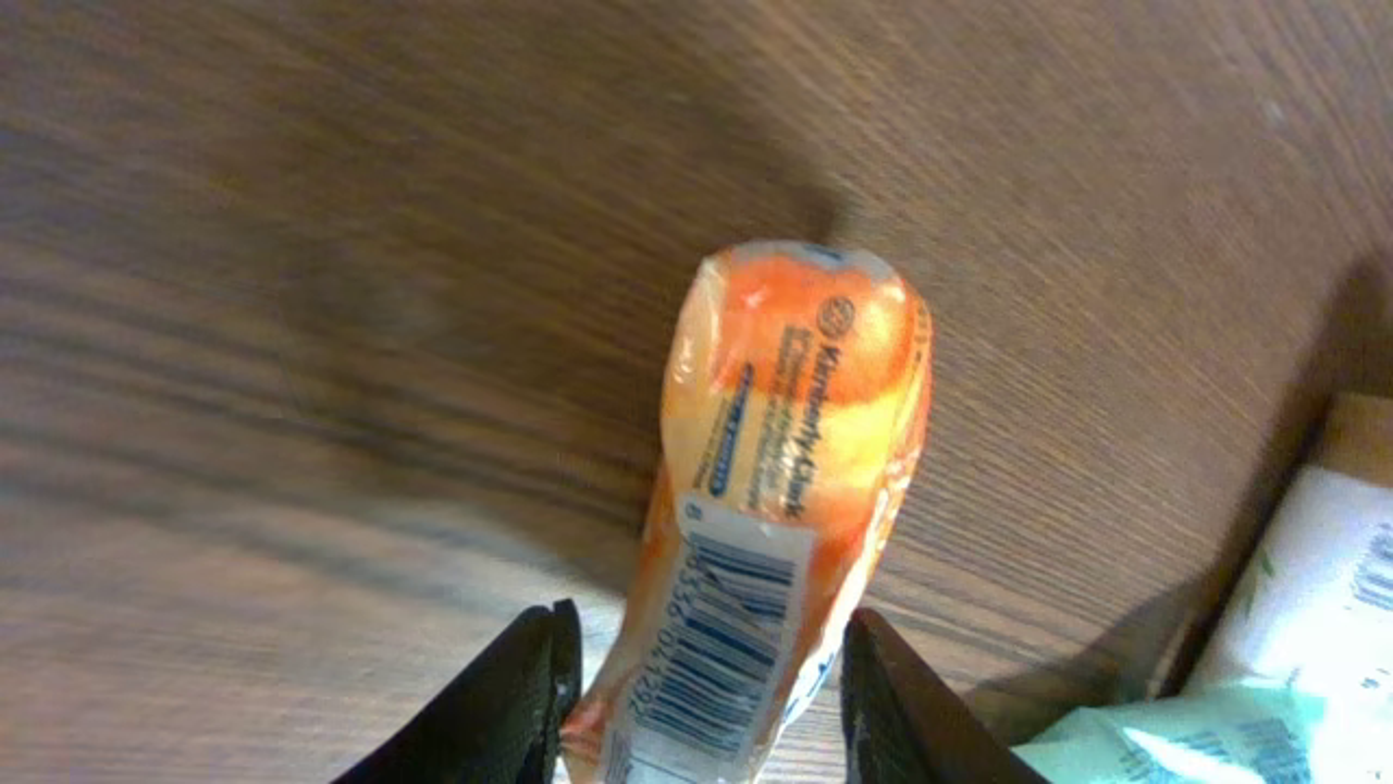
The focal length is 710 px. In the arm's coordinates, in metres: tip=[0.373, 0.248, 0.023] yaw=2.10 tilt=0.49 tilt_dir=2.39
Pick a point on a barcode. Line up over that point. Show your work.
Barcode: pixel (719, 641)
Where the gripper would land: (688, 649)
Offset right in the image: about 0.003 m
Offset up in the image: about 0.002 m
Image right, in the arm's axes = (cos(yaw), sin(yaw)) = (cos(2.10), sin(2.10)) = (-0.505, 0.863)
Image up, in the arm's axes = (-sin(yaw), cos(yaw)) = (-0.863, -0.505)
Move = offset right * image right + offset up * image up = 0.003 * (-0.505, 0.863) + 0.002 * (-0.863, -0.505) = (-0.003, 0.002) m
Goal = tip + move = (0.373, 0.248) + (-0.003, 0.002) = (0.370, 0.250) m
Distance to move = sqrt((-0.003)^2 + 0.002^2) = 0.004 m
Lined up before the move (within 0.02 m)? 0.004 < 0.02, so yes
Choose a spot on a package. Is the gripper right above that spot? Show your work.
Package: pixel (795, 384)
Where the gripper would land: (688, 649)
Offset right in the image: about 0.012 m
Offset up in the image: about 0.037 m
Image right, in the arm's axes = (cos(yaw), sin(yaw)) = (cos(2.10), sin(2.10)) = (-0.505, 0.863)
Image up, in the arm's axes = (-sin(yaw), cos(yaw)) = (-0.863, -0.505)
Move = offset right * image right + offset up * image up = 0.012 * (-0.505, 0.863) + 0.037 * (-0.863, -0.505) = (-0.038, -0.008) m
Goal = tip + move = (0.373, 0.248) + (-0.038, -0.008) = (0.335, 0.240) m
Distance to move = sqrt((-0.038)^2 + (-0.008)^2) = 0.039 m
Lined up (within 0.02 m)? 0.039 >= 0.02, so no
